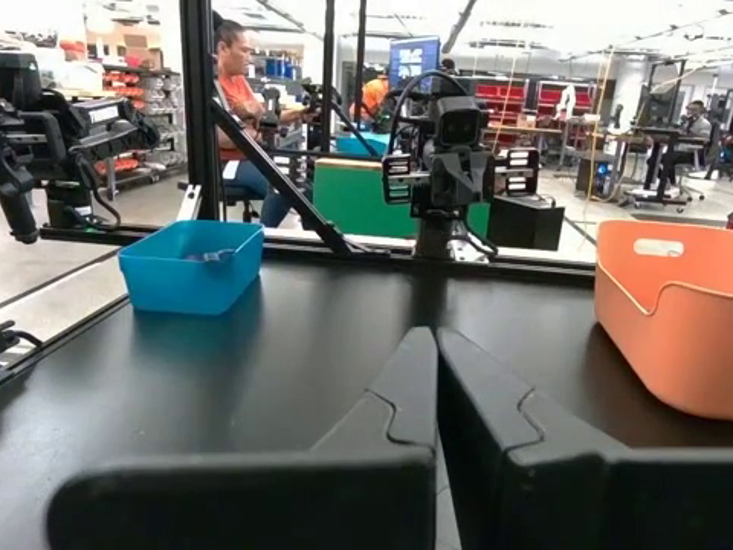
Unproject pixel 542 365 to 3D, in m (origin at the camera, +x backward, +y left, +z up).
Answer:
(-0.479, -0.173, -0.089)

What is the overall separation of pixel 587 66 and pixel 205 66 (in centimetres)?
460.9

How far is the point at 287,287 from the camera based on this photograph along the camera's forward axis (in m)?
0.662

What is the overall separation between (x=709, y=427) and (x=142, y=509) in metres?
0.481

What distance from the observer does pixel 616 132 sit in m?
4.463

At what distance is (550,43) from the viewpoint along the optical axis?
14.378 ft

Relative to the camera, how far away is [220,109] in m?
0.761

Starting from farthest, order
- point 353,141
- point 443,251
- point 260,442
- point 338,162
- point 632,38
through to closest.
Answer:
1. point 632,38
2. point 353,141
3. point 338,162
4. point 443,251
5. point 260,442

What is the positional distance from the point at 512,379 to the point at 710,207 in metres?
4.782

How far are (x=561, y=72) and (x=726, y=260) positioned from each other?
4.474m

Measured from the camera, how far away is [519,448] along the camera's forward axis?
0.061 metres

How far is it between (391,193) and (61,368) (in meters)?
0.384

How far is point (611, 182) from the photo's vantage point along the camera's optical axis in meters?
4.469

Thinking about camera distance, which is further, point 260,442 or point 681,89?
point 681,89

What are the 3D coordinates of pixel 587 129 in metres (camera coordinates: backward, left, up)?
(-4.538, -2.074, 1.370)

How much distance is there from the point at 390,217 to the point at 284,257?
1305mm

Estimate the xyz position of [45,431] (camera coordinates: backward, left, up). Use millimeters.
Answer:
(-369, 234, -114)

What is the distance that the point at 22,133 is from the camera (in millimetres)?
681

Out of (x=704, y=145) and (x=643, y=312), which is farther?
(x=704, y=145)

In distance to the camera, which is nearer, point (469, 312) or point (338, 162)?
point (469, 312)

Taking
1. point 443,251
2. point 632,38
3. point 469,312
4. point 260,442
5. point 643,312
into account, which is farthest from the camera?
point 632,38

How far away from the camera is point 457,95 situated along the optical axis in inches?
24.06

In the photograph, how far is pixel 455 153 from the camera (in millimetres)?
566
